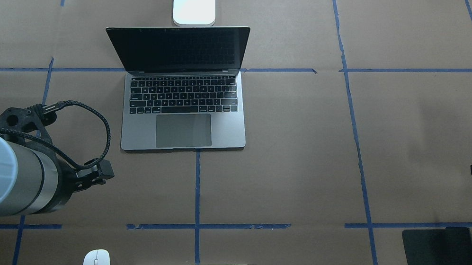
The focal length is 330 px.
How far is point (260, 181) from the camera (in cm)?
79.4
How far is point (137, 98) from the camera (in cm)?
85.8
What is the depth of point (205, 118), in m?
0.841
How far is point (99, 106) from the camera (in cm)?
85.8
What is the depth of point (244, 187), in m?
0.789
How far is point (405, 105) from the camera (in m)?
0.864
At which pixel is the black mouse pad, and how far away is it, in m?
(449, 253), 0.738 m
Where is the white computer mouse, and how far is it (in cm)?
(96, 262), 70.7 cm
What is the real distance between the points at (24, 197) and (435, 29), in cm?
108.4
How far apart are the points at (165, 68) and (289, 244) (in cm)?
53.1
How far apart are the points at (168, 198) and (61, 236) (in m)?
0.250
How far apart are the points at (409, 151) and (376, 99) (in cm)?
15.1
